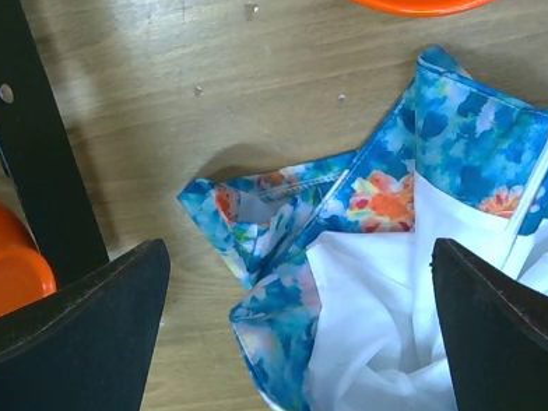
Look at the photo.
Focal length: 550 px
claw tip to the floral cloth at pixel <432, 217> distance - 4 in
